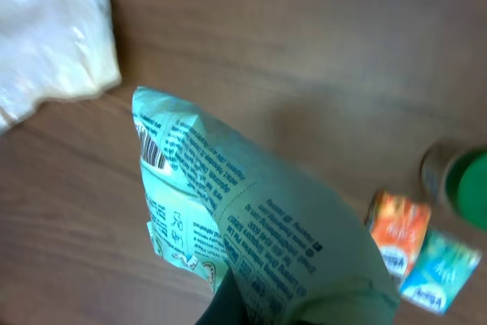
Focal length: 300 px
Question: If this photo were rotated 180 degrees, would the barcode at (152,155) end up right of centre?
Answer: Yes.

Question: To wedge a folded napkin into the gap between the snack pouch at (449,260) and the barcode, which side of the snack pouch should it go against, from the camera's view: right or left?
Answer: Left.

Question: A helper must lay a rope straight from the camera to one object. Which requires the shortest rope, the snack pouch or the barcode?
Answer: The barcode.

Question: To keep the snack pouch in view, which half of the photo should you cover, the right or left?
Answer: Left.

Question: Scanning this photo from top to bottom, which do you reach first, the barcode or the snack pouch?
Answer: The barcode.

